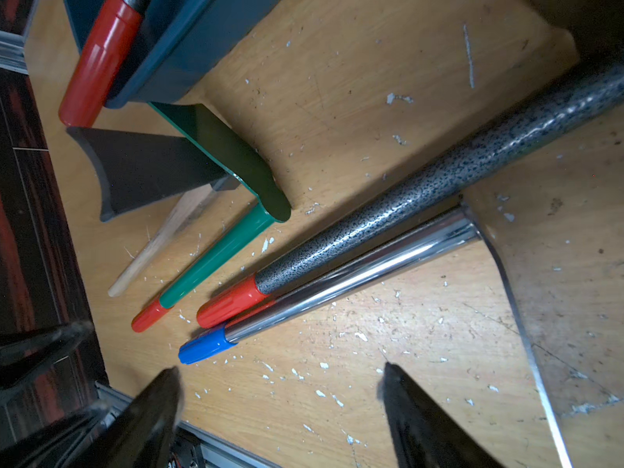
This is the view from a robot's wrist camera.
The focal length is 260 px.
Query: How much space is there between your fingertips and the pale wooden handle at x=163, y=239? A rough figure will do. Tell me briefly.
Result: About 10 inches.
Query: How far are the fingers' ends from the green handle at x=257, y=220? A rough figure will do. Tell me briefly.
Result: Approximately 6 inches.
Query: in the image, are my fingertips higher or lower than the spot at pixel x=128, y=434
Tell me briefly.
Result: The fingertips are higher in the image.
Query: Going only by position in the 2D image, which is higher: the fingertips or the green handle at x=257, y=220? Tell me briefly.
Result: The green handle at x=257, y=220 is higher in the 2D image.
